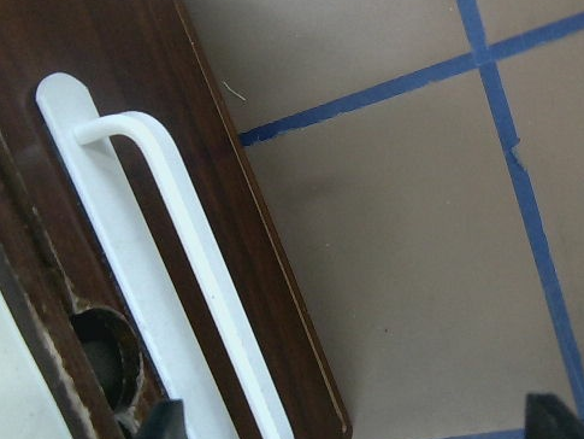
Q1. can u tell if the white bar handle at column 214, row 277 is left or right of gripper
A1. Left.

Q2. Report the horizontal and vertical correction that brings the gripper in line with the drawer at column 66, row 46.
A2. Left 0.111 m, up 0.116 m.

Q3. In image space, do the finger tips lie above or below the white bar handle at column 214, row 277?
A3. Below.

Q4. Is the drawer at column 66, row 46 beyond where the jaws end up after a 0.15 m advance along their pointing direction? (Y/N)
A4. N.

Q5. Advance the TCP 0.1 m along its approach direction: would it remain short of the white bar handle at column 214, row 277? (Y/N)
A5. N.

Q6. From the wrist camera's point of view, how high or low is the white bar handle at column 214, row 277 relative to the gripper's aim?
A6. Up 0.027 m.

